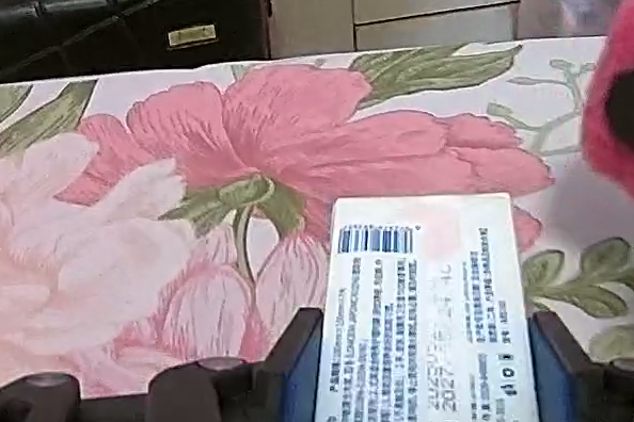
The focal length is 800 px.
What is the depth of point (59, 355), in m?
0.194
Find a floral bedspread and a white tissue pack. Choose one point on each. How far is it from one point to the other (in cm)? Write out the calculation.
Floral bedspread: pixel (220, 147), depth ~ 27.5 cm
White tissue pack: pixel (423, 350), depth ~ 13.2 cm
Offset across the image ~ 7.8 cm
Depth offset = 27.5 - 13.2 = 14.3 cm
Straight-line distance = sqrt(offset across the image**2 + depth offset**2) = sqrt(7.8**2 + 14.3**2) = 16.3 cm
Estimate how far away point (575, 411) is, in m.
0.106
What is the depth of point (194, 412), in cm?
8.9
